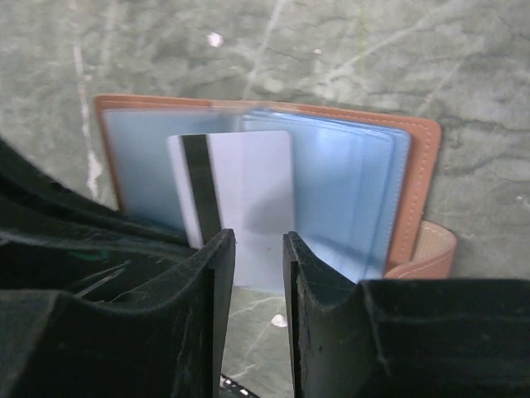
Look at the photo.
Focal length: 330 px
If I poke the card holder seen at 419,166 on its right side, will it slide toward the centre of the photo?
Yes
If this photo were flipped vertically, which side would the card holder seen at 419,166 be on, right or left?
Right
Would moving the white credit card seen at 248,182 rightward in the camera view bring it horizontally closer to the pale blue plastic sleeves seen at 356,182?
Yes
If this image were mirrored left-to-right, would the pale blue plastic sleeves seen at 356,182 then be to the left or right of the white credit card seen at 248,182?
Left
